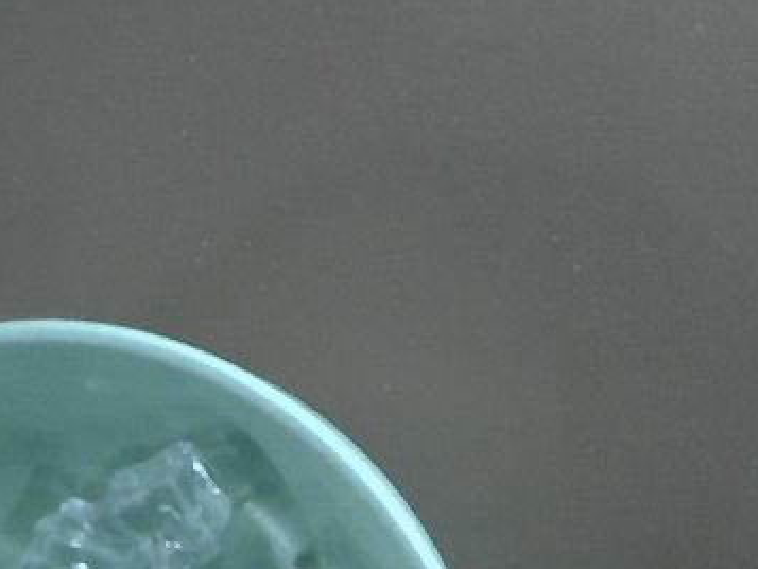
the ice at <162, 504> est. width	2.1 cm
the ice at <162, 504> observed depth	19.0 cm
